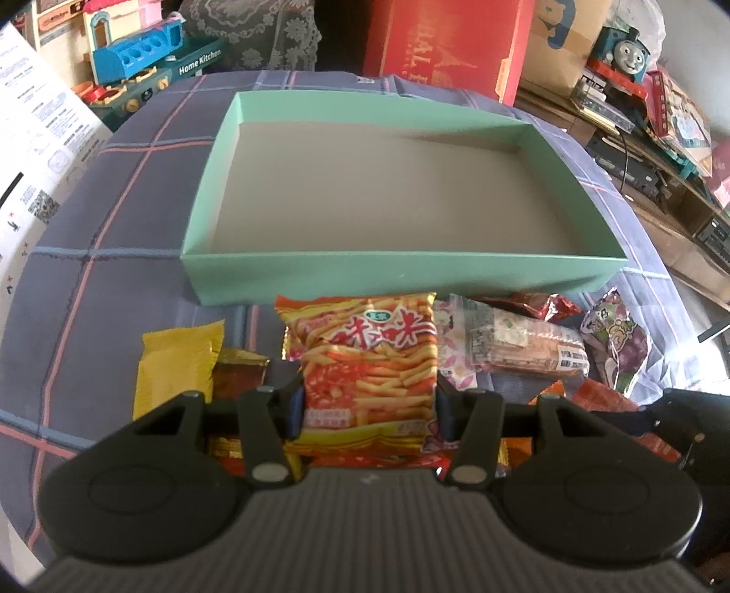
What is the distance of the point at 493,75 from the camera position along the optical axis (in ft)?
1.95

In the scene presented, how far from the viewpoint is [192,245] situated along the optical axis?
203 mm

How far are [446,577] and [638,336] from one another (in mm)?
326

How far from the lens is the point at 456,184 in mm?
353

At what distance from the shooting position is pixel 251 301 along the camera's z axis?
23.4 centimetres

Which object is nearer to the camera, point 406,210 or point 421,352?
point 421,352

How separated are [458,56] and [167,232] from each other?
25.95 inches

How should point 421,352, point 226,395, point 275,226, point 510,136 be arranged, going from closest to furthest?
point 421,352, point 226,395, point 275,226, point 510,136

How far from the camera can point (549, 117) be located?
71.3 centimetres

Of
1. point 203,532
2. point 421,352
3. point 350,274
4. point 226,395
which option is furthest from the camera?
point 350,274

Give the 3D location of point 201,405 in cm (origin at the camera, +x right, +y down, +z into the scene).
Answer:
(-4.7, 3.2, 8.4)

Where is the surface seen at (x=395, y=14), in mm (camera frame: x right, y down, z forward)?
(55, -569, 521)

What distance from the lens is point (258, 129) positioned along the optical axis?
1.132 ft

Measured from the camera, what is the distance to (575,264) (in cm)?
25.3

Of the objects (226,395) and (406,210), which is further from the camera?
(406,210)

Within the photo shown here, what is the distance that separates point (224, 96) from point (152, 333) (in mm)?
389

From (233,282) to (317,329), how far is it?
0.315 ft

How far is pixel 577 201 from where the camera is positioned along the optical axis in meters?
0.33

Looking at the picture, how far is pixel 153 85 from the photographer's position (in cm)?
54.4

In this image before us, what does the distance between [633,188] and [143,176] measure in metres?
1.32

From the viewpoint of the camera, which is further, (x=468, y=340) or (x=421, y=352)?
(x=468, y=340)

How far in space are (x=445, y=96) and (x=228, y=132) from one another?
397 mm

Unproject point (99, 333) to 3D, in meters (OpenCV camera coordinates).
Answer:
(-0.206, 0.031, 0.198)
